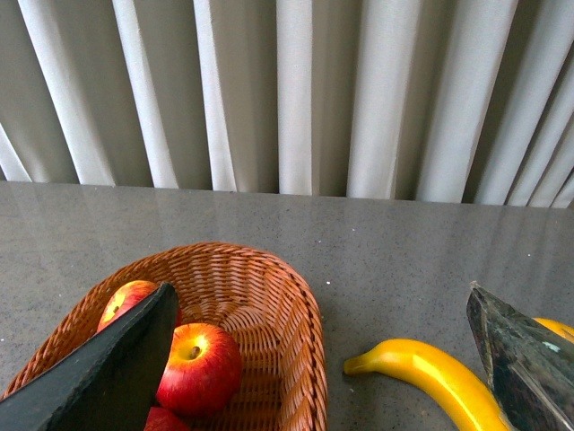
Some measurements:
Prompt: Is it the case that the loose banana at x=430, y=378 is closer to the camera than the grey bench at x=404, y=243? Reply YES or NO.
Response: YES

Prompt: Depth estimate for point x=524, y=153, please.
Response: About 60.0 centimetres.

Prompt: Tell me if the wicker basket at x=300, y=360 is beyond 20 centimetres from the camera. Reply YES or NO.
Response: YES

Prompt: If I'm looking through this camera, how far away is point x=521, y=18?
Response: The camera is 52.3 centimetres from point x=521, y=18.

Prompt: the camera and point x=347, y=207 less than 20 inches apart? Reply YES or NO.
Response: NO

